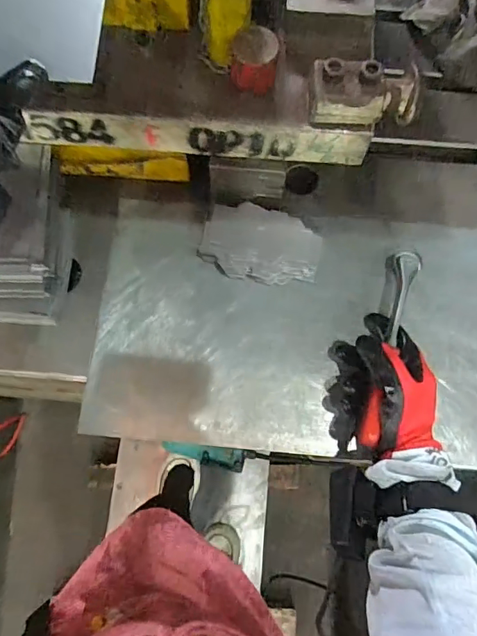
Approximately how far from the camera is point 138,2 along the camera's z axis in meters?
0.428

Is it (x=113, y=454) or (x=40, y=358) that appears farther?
(x=113, y=454)

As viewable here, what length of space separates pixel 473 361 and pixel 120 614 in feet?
1.444

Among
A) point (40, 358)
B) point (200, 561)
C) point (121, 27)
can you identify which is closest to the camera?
point (121, 27)

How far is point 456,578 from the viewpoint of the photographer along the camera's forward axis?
0.321 meters

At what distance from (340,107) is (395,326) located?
0.206 metres

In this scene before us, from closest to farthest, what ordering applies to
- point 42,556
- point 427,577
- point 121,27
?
1. point 427,577
2. point 121,27
3. point 42,556

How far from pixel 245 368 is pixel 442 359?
0.203 meters

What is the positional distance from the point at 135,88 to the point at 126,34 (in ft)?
0.172

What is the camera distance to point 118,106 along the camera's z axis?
42.8cm

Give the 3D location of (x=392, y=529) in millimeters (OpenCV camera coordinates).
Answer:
(115, 158, 363)

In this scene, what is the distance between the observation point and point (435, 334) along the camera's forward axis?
1.662ft

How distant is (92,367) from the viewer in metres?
0.488

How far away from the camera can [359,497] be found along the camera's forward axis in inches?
15.68

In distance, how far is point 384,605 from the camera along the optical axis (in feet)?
1.120

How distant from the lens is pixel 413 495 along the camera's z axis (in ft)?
4.177

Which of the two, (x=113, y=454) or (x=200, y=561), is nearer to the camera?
(x=200, y=561)

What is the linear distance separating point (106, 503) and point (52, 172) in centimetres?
97.9

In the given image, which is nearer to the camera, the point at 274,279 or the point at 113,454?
the point at 274,279

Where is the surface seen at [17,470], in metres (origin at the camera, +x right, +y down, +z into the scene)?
(-0.594, 0.410, 1.306)

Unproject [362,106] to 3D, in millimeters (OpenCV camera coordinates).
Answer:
(101, -173, 396)

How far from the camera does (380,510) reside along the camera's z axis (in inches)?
15.34

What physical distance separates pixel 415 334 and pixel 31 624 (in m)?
0.518
